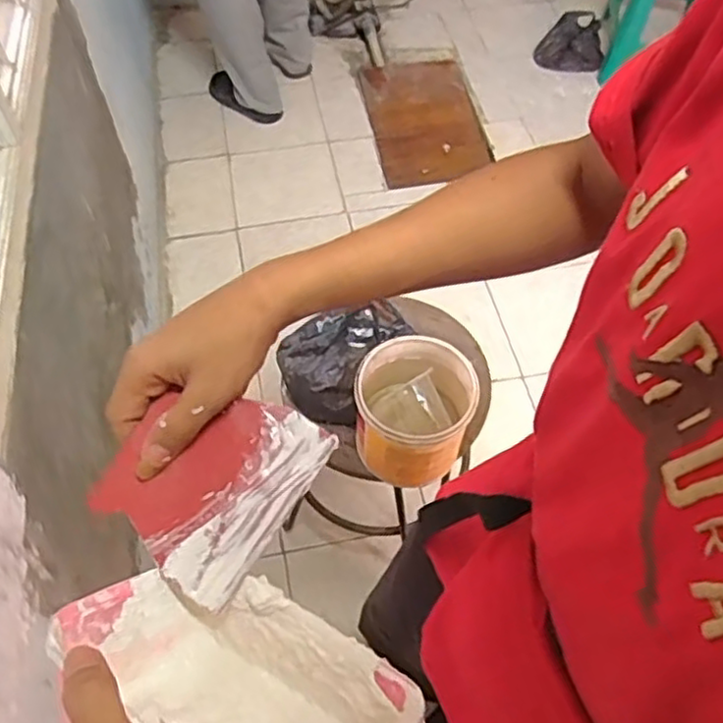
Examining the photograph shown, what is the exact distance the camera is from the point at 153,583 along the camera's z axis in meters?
0.410

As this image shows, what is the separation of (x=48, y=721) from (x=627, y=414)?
70.3cm

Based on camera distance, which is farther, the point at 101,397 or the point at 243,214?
the point at 243,214

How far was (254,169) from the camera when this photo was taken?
77.19 inches

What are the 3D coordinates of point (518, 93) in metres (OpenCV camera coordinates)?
(0.495, -0.846, 2.173)

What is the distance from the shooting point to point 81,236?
3.908 feet

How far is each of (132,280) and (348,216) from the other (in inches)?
27.57

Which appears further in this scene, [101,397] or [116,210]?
[116,210]

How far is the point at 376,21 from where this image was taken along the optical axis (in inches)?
92.63

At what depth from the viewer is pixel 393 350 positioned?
925 mm

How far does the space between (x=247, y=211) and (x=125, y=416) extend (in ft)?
4.990

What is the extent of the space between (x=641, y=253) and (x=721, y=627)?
0.141 meters

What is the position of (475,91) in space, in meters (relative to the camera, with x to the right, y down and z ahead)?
(0.361, -0.851, 2.170)

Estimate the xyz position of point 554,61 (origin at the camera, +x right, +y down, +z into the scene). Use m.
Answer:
(0.638, -0.991, 2.272)

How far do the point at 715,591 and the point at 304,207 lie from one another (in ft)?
5.739

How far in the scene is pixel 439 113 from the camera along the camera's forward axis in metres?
2.183

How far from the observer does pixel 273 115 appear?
6.731 feet

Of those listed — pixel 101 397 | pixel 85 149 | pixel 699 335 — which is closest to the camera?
pixel 699 335

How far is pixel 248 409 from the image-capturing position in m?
0.431

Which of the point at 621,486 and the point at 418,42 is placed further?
the point at 418,42

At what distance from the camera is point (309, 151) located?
199.6 centimetres

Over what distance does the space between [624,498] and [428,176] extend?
1.844 meters

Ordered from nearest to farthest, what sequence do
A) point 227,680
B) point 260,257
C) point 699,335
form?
point 699,335 < point 227,680 < point 260,257
